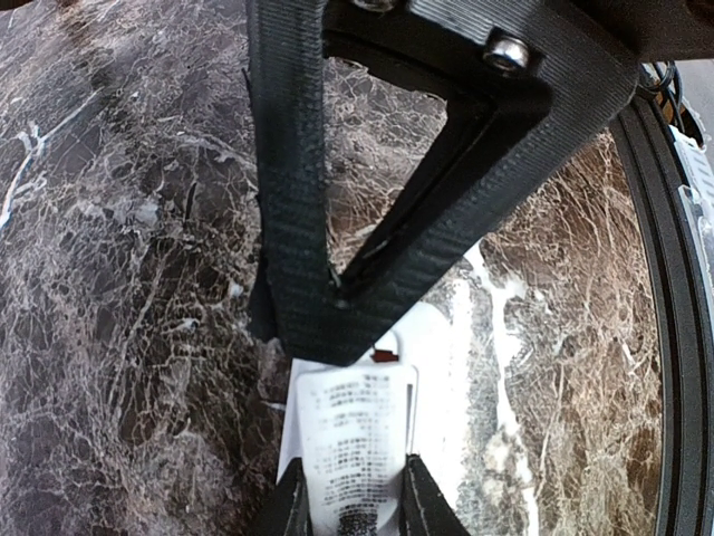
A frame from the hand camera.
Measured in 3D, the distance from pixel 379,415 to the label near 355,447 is 0.4 inches.
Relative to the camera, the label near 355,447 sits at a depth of 3.1 inches.
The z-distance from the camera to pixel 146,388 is 4.6 inches.
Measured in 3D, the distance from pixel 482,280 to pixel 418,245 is 3.7 inches.
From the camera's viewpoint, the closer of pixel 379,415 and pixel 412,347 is pixel 379,415.
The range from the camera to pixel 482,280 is 5.8 inches.
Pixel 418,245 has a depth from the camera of 2.5 inches.
